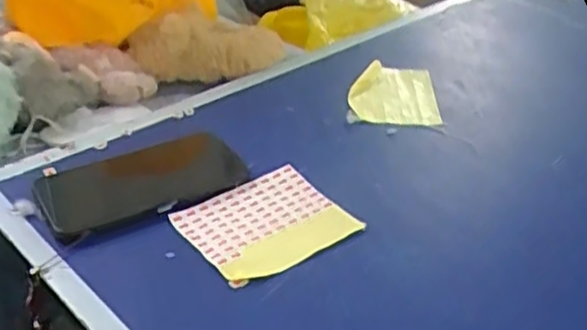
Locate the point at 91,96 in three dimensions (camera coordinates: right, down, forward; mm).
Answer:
(-216, -73, 718)

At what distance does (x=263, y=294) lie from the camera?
0.470 metres

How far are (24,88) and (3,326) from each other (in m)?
0.222

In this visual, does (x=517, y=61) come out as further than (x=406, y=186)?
Yes

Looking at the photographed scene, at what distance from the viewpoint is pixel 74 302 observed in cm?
45.6

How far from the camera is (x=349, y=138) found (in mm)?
645

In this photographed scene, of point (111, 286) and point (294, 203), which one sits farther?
point (294, 203)

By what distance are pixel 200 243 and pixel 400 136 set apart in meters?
0.248

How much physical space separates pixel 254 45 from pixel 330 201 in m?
0.253

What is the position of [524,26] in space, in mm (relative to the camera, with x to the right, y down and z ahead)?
(294, -176, 859)

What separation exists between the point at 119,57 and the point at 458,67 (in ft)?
1.272

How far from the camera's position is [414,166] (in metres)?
0.609

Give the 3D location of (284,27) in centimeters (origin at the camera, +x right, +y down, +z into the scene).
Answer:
(-1.6, -25.9, 126.6)

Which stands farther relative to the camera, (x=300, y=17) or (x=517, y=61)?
(x=300, y=17)

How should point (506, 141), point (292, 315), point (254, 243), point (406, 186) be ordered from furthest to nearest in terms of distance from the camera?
point (506, 141) > point (406, 186) > point (254, 243) > point (292, 315)

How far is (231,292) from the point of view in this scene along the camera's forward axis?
46.8cm

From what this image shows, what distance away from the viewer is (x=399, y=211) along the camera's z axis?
54.9 cm

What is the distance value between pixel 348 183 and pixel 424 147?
4.18 inches

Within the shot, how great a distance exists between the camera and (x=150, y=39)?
0.757 metres

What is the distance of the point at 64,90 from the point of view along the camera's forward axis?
671mm

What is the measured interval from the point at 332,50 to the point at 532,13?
31.3 centimetres

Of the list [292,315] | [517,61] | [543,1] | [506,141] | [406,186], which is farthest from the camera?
[543,1]

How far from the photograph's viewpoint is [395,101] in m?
0.695
